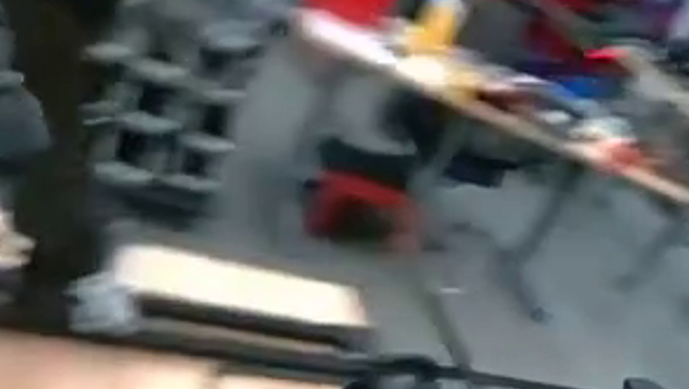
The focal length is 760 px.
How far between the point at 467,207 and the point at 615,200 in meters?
1.703

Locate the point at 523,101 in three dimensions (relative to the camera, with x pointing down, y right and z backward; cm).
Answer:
(-31.9, 62.7, -261.8)

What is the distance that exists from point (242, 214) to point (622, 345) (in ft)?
6.000

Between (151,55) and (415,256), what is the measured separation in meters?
1.332

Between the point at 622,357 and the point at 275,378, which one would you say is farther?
the point at 622,357

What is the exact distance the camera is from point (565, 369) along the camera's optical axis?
9.542 feet

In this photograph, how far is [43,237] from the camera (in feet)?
2.269

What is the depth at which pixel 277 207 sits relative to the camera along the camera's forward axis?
2.925 m

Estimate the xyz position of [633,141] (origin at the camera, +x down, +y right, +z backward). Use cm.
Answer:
(-22.2, 120.0, -304.4)

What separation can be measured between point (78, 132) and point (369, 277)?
223.2cm

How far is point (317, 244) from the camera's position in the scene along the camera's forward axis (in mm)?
2823

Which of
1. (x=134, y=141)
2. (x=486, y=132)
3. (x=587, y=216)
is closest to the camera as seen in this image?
(x=134, y=141)

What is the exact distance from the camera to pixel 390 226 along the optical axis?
2989mm

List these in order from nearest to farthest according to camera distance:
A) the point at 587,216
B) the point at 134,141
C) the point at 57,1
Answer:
the point at 57,1 → the point at 134,141 → the point at 587,216

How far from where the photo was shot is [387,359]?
88.6 cm

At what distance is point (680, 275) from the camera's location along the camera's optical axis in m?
4.440

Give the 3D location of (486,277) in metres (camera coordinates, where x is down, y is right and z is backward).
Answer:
(0.367, 0.629, -3.278)

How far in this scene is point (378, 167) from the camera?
287.4 cm

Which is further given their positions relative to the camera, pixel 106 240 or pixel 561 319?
pixel 561 319

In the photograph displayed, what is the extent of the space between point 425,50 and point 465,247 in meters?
1.042

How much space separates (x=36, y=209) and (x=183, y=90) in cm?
172.9

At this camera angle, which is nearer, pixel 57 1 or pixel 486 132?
pixel 57 1

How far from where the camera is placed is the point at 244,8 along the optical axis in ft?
7.529
